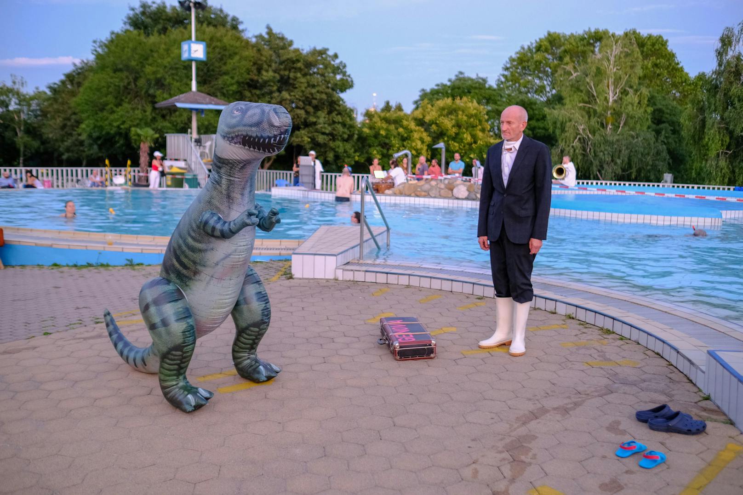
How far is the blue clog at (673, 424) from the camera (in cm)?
342.0
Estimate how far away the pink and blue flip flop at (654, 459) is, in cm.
308.2
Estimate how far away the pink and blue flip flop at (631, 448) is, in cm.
318.4
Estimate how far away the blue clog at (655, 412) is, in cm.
356.6
